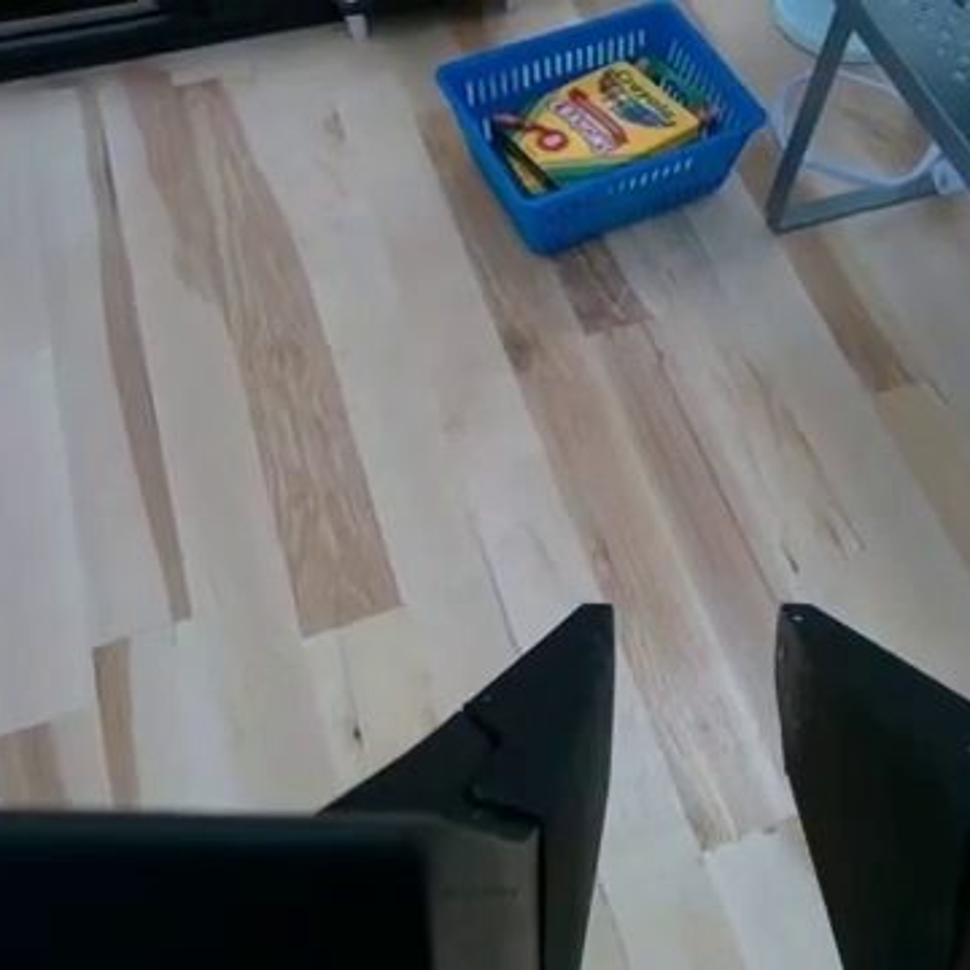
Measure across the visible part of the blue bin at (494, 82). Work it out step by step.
Real size ≈ 15.6 cm
Opposite edges: (478, 166), (730, 70)
Size in pixels = √((730 − 478)² + (166 − 70)²) = 270 px
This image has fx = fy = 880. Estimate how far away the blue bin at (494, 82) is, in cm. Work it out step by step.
Depth = focal length × real size / size in pixels = 880 × 15.6 / 270 = 50.8 cm
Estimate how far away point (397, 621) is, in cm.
40.0
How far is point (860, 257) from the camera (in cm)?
51.5
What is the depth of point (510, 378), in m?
0.46
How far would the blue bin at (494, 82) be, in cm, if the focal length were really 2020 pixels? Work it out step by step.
Depth = focal length × real size / size in pixels = 2020 × 15.6 / 270 = 116.7 cm
